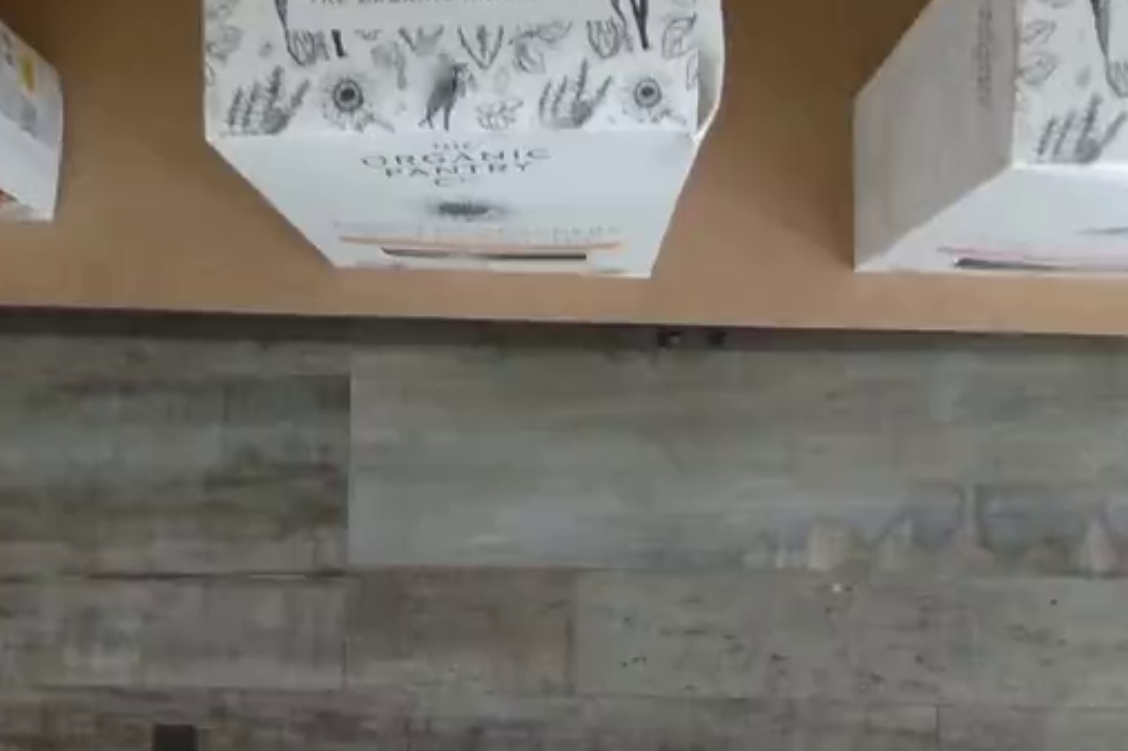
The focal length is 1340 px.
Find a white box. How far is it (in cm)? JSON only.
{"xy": [455, 81], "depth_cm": 31.7}
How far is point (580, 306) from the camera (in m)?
0.50
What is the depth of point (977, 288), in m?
0.49
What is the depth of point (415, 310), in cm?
50.5
